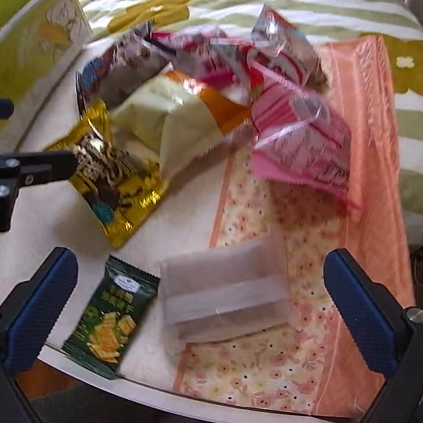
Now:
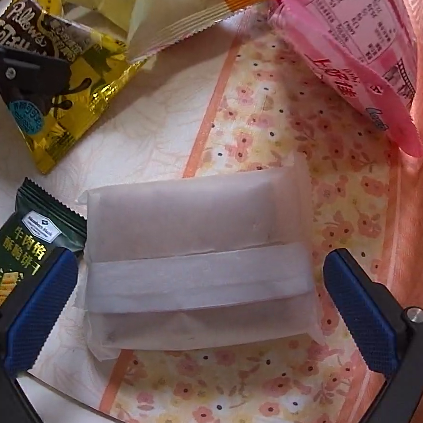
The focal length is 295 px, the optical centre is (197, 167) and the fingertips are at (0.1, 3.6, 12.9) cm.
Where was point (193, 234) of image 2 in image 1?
[220, 276]
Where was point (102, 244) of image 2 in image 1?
[171, 288]
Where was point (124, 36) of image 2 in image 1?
[157, 157]
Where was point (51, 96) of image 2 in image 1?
[117, 198]
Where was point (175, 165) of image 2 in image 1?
[204, 239]
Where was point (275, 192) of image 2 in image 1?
[262, 250]
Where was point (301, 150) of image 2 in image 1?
[278, 220]
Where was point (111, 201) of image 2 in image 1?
[173, 265]
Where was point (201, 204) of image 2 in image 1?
[223, 261]
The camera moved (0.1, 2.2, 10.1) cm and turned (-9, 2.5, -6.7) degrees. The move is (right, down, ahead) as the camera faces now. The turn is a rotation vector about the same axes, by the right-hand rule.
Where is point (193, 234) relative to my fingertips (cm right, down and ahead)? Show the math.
Same point in image 1: (220, 276)
Lens distortion: small
With the camera's turn undone = (220, 276) rotated by (9, -2.5, 6.7) degrees = (197, 227)
Shift in y = 227 − 234 = -7 px, too small to triangulate
Depth ≈ 10.8 cm
Right of the camera = (x − centre x) × depth ÷ focal length = (193 − 197) × 10.8 ÷ 295 = -0.1 cm
Down from the camera = (y − centre y) × depth ÷ focal length = (234 − 167) × 10.8 ÷ 295 = 2.5 cm
Offset = (right, down, depth) − fingertips = (-0.1, 2.5, 10.8) − (0.1, 3.6, 12.9) = (-0.2, -1.1, -2.1) cm
Is that point where the fingertips would close? maybe
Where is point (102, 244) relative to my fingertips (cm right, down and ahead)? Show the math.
Same point in image 1: (171, 288)
Lens distortion: small
With the camera's turn undone = (171, 288) rotated by (9, -2.5, 6.7) degrees = (149, 233)
Shift in x = 149 − 102 = 47 px
Pixels from centre = 149 − 197 = -48 px
Depth = (focal length × move right − pixels from centre × move ahead) ÷ shift = (295 × 0.1 − (-48) × 10.1) ÷ 47 = (29.5 − (-484.8)) ÷ 47 = 514.3 ÷ 47 = 10.9 cm
Right of the camera ≈ -3.7 cm
Down from the camera ≈ 3.0 cm
Offset = (right, down, depth) − fingertips = (-3.7, 3.0, 10.9) − (0.1, 3.6, 12.9) = (-3.8, -0.6, -2.0) cm
Is that point where the fingertips would close? maybe
